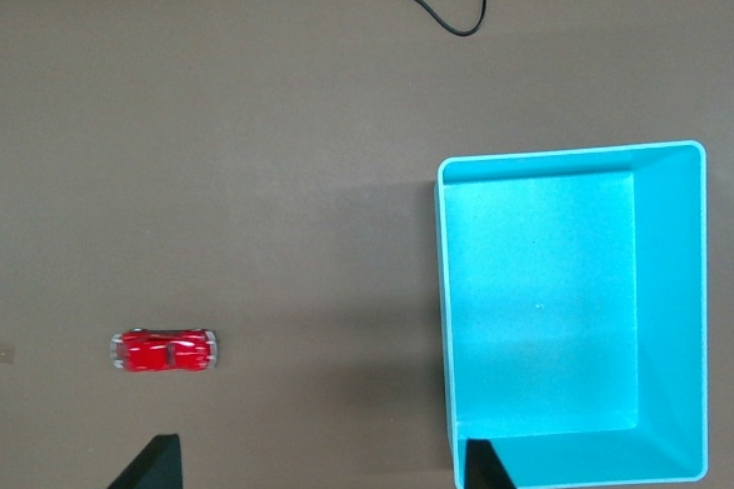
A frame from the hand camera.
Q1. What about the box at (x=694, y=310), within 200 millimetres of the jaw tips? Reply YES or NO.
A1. NO.

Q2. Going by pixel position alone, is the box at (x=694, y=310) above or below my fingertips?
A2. Above.

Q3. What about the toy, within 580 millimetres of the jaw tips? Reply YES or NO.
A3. YES.

